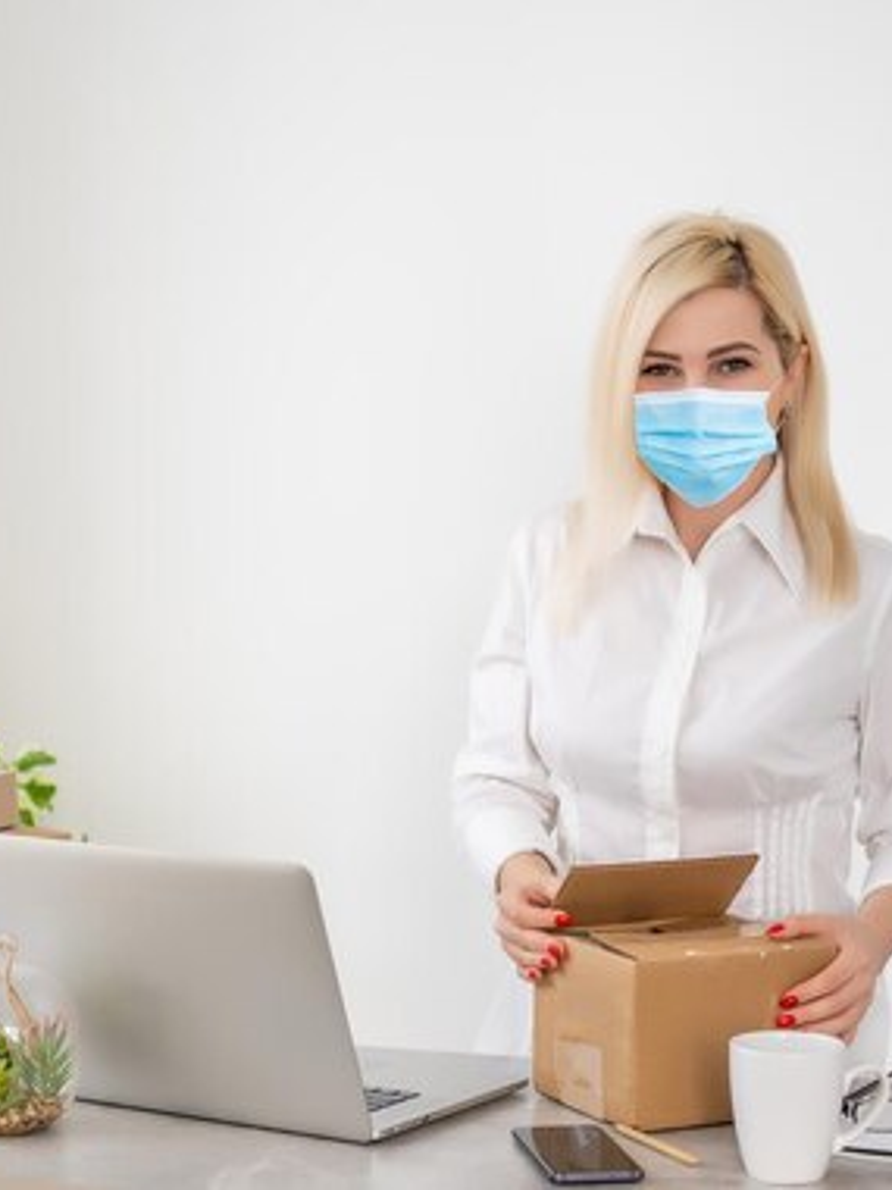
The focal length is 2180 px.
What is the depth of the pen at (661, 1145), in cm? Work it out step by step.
Edges: (611, 1126), (699, 1163)
True size across the view ≈ 8.0 cm
Apparent size = sqrt((699 - 611)^2 + (1163 - 1126)^2) = 95 px
Depth = focal length * true size / apparent size = 2180 * 8.0 / 95 = 183.6 cm
